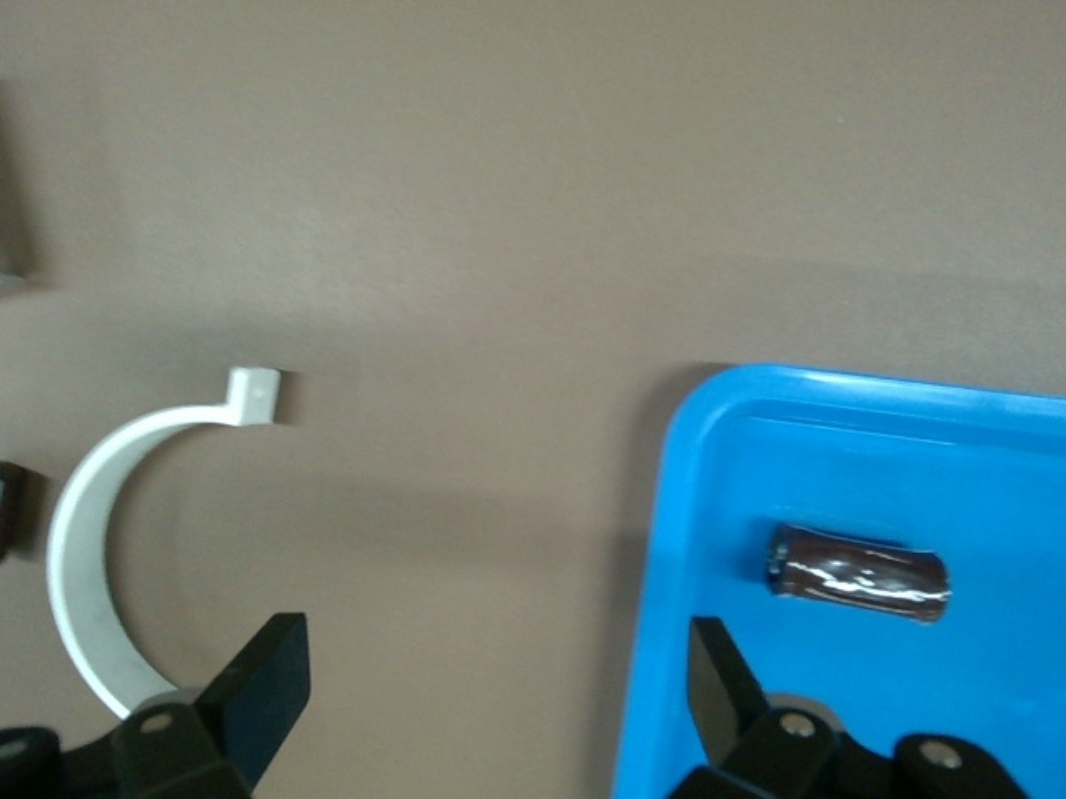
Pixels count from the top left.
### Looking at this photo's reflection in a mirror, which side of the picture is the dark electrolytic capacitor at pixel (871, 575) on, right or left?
left

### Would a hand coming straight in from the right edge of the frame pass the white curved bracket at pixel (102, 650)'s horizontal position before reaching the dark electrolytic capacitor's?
no

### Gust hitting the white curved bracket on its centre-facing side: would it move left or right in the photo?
left

